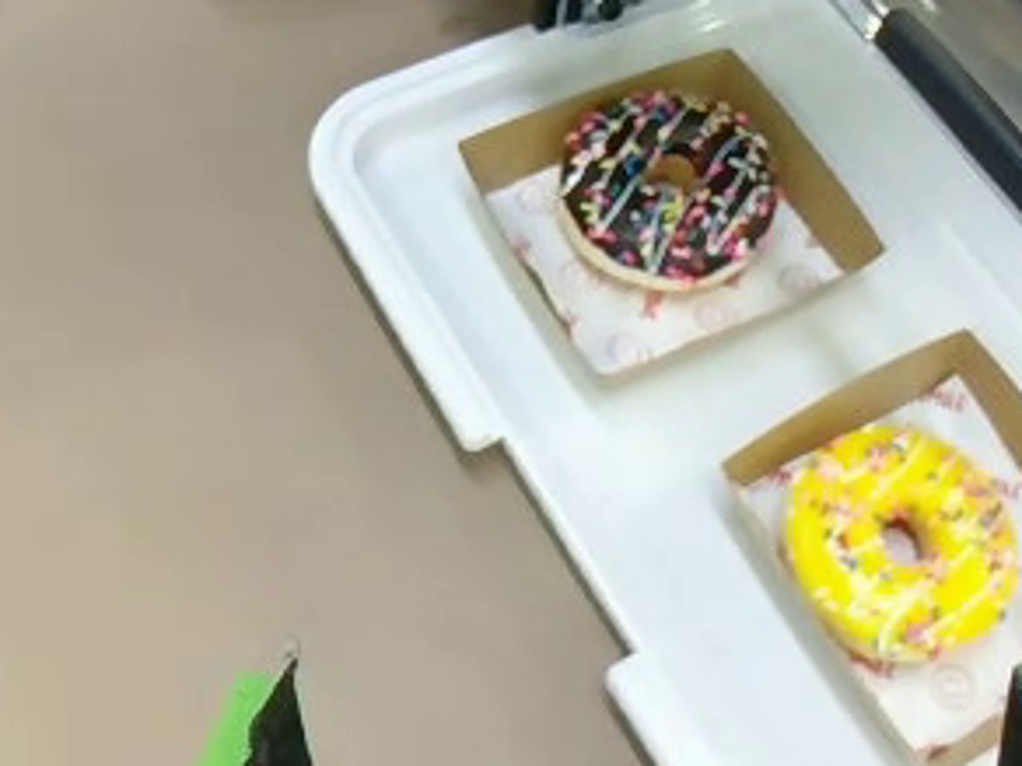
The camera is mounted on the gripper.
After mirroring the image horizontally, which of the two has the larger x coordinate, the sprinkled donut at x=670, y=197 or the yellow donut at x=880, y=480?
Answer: the sprinkled donut
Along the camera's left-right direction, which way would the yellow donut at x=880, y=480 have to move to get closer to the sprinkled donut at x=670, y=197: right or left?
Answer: left
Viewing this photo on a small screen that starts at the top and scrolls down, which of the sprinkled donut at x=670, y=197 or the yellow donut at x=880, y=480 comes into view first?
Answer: the sprinkled donut
